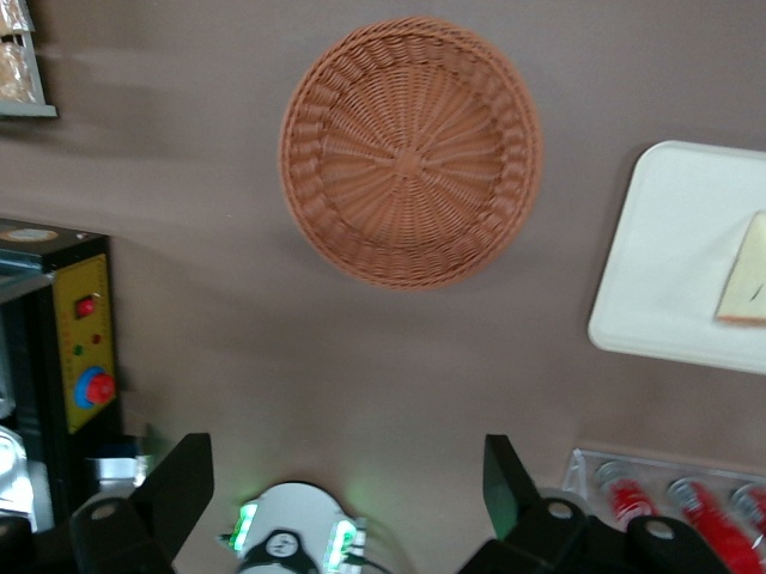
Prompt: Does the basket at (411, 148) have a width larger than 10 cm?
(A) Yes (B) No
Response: (A) Yes

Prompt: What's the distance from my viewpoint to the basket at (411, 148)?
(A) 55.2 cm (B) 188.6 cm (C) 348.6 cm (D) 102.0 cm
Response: (A) 55.2 cm

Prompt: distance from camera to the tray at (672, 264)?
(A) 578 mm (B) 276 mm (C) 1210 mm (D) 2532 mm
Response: (A) 578 mm

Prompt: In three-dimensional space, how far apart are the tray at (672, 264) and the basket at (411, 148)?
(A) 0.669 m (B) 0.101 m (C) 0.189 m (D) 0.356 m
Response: (D) 0.356 m

